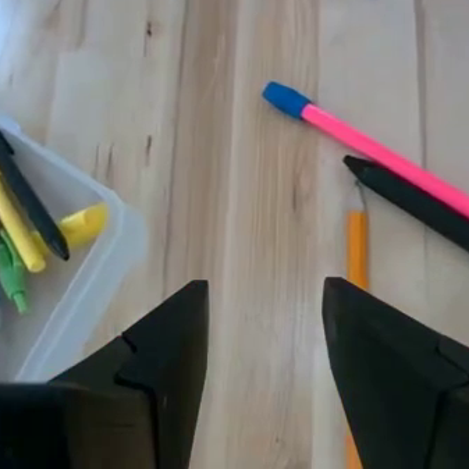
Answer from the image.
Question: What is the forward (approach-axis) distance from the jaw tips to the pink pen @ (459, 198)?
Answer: 6.7 cm

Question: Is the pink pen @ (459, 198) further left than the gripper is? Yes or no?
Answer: no

